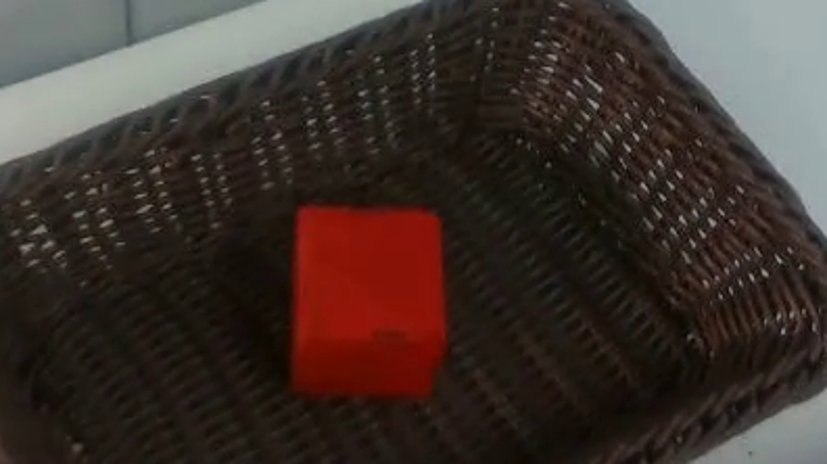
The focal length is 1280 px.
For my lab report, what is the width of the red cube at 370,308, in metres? approx. 0.048 m
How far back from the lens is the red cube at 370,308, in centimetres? approx. 41.5 cm
